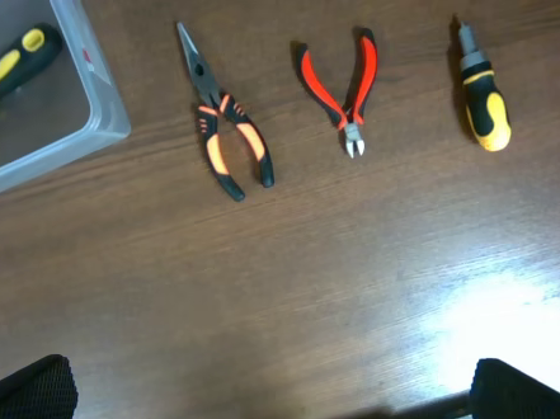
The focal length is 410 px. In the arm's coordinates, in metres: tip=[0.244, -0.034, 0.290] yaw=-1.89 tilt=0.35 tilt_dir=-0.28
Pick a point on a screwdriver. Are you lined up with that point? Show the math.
Screwdriver: pixel (488, 118)
Where the gripper would land: (278, 239)
Error right in the picture ≈ 0.182 m
Error up in the picture ≈ 0.110 m
Picture right, in the arm's axes = (cos(yaw), sin(yaw)) = (cos(-1.89), sin(-1.89)) = (-0.314, -0.949)
Picture up, in the arm's axes = (-sin(yaw), cos(yaw)) = (0.949, -0.314)
Move = error right × picture right + error up × picture up = 0.182 × (-0.314, -0.949) + 0.110 × (0.949, -0.314) = (0.047, -0.207) m
Goal = tip + move = (0.244, -0.034) + (0.047, -0.207) = (0.291, -0.241) m
Length of the move = √(0.047² + (-0.207)²) = 0.212 m
Lined up (within 0.02 m)? 0.212 ≥ 0.02, so no
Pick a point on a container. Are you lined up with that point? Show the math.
Container: pixel (60, 119)
Where the gripper would land: (278, 239)
Error right in the picture ≈ -0.208 m
Error up in the picture ≈ 0.112 m
Picture right, in the arm's axes = (cos(yaw), sin(yaw)) = (cos(-1.89), sin(-1.89)) = (-0.314, -0.949)
Picture up, in the arm's axes = (-sin(yaw), cos(yaw)) = (0.949, -0.314)
Move = error right × picture right + error up × picture up = -0.208 × (-0.314, -0.949) + 0.112 × (0.949, -0.314) = (0.172, 0.162) m
Goal = tip + move = (0.244, -0.034) + (0.172, 0.162) = (0.416, 0.128) m
Length of the move = √(0.172² + 0.162²) = 0.236 m
Lined up (within 0.02 m)? 0.236 ≥ 0.02, so no
